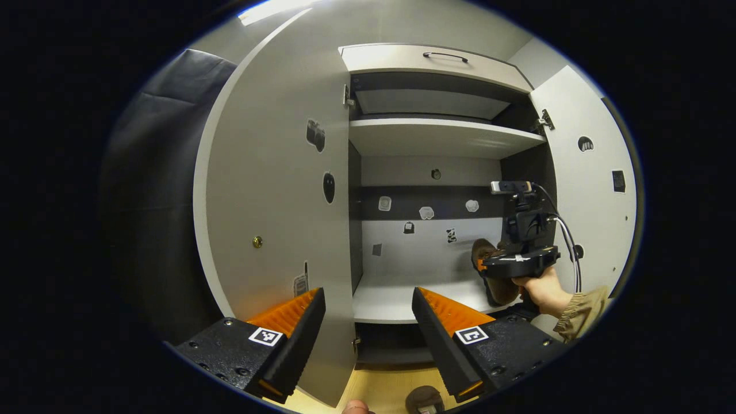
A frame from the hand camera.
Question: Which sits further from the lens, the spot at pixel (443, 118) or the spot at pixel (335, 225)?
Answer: The spot at pixel (443, 118).

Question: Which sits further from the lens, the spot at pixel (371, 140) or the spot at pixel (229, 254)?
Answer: The spot at pixel (371, 140).

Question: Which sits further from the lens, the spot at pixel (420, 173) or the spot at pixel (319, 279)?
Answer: The spot at pixel (420, 173).

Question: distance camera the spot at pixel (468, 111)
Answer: ~19.3 inches.

